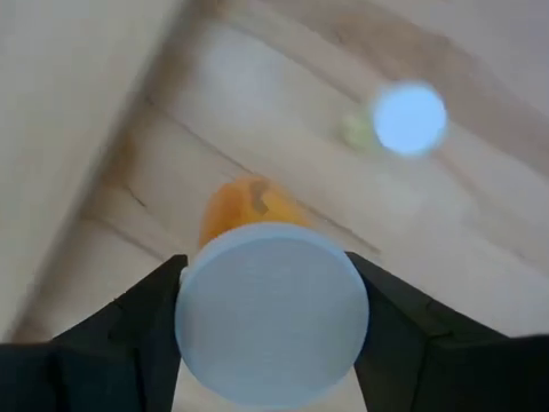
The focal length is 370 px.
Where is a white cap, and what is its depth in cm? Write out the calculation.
Pixel: (271, 315)
Endpoints: (175, 315), (367, 315)
Apparent size = 367 - 175 = 192 px
True size ≈ 4.2 cm
Distance from the camera = focal length * true size / apparent size = 370 * 4.2 / 192 = 8.1 cm
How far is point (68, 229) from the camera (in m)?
0.214
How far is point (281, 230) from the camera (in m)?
0.077
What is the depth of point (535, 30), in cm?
18.2
